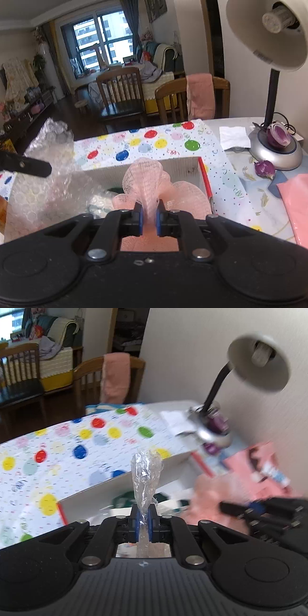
From where the picture was taken, the polka-dot cloth @ (50, 459) is about 38.5 cm away.
In camera coordinates, the open white box @ (107, 495) has a depth of 29.7 cm.
From where the picture was taken, the surface at (86, 448) is about 43.5 cm away.
The surface at (271, 433) lies at roughly 56.4 cm from the camera.
In terms of distance to the camera, between the surface at (264, 383) and the surface at (205, 380) the larger belongs to the surface at (205, 380).
Of the surface at (145, 487) and the surface at (147, 440), the one farther from the camera is the surface at (147, 440).
